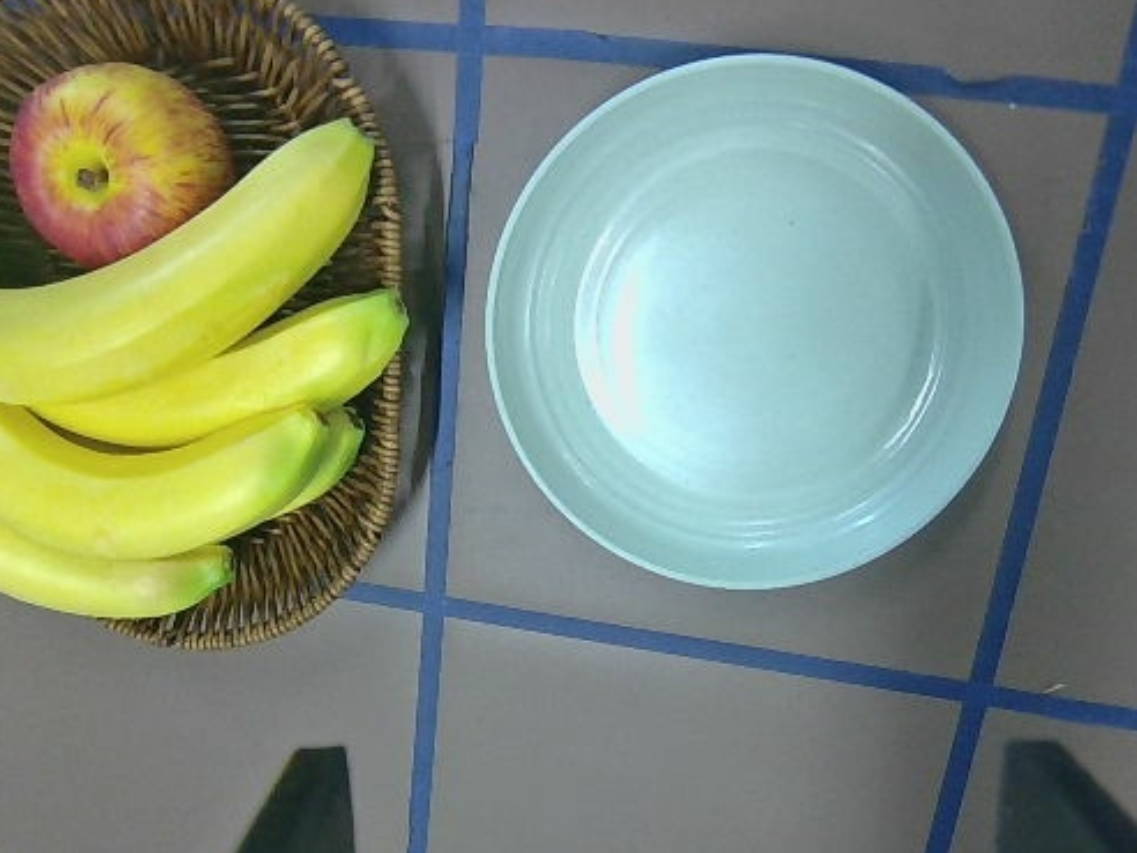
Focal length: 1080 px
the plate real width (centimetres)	19.6
